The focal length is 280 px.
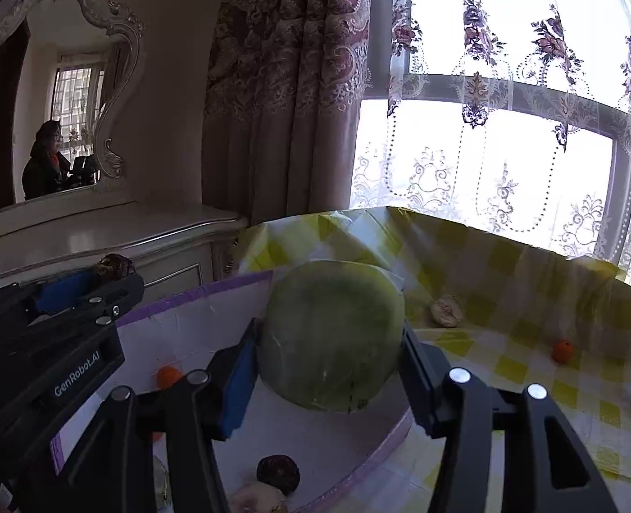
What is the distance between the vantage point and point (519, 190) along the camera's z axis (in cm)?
43.8

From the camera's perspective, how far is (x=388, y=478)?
0.208 meters

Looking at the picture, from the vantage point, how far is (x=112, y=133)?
2.085ft

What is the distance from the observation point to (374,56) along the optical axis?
2.026ft

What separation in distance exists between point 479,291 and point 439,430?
488mm

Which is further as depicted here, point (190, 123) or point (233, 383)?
point (190, 123)

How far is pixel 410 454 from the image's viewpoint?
0.233 m

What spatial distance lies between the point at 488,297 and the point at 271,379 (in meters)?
0.493

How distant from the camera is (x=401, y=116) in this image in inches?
22.48

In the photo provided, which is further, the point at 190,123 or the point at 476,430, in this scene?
the point at 190,123

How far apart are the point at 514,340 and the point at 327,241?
0.395m

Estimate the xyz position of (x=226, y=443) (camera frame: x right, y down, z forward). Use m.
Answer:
(-0.099, 0.201, 0.239)

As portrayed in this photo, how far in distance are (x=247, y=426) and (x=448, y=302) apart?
1.300 ft

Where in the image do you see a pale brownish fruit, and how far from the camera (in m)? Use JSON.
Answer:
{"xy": [447, 312], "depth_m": 0.457}

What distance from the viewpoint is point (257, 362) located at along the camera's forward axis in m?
0.103

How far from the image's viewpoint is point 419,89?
54.4 centimetres

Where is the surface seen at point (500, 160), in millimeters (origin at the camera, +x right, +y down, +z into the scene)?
(379, -199, 457)

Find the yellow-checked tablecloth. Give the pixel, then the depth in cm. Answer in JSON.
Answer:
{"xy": [533, 319], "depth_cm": 39.4}

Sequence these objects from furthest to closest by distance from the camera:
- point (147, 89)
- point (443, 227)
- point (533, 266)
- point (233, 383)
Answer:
point (147, 89) > point (443, 227) > point (533, 266) > point (233, 383)

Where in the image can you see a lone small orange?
(561, 351)
